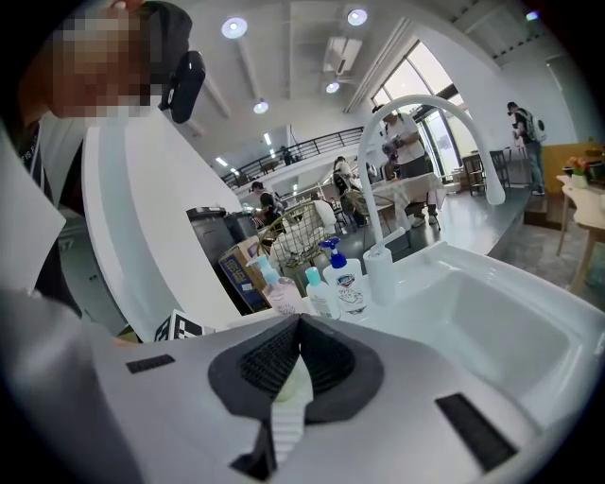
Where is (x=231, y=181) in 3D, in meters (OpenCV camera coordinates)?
(-3.008, -2.671, 5.362)

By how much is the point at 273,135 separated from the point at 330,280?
6.676m

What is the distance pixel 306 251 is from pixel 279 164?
5816mm

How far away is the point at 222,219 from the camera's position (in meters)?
1.102

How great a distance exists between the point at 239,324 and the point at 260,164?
20.426 feet

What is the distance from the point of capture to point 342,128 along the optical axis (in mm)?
5098

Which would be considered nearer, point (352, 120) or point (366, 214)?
point (366, 214)

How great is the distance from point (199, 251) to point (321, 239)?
0.621 metres

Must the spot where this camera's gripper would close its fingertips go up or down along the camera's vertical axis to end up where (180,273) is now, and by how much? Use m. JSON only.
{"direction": "down", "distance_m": 0.038}

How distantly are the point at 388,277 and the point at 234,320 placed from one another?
417 mm

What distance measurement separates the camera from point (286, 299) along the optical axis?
0.835 ft

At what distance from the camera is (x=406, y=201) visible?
1085mm

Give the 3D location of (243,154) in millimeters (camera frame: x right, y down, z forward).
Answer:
(-2473, -3766, 5151)

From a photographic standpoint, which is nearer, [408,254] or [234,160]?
[408,254]

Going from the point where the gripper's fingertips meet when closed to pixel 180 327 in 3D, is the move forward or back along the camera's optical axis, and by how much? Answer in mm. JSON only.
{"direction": "forward", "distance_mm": 42}

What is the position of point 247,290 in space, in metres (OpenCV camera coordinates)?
(-0.333, 0.280, 0.805)

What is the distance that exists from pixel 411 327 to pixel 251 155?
678.1 cm

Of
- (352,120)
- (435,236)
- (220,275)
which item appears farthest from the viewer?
(352,120)

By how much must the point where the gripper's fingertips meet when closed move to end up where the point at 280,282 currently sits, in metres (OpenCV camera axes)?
(-0.035, 0.019, 0.155)

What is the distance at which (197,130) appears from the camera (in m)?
3.988

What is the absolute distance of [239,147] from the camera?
496.4 centimetres

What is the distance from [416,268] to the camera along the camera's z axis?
291 mm

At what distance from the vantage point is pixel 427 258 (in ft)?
0.975

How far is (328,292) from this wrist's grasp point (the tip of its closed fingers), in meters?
0.174

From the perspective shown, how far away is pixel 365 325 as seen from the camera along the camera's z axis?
0.832ft

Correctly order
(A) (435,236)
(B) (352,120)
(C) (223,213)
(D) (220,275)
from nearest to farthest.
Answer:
(D) (220,275), (C) (223,213), (A) (435,236), (B) (352,120)

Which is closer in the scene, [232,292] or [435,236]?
[232,292]
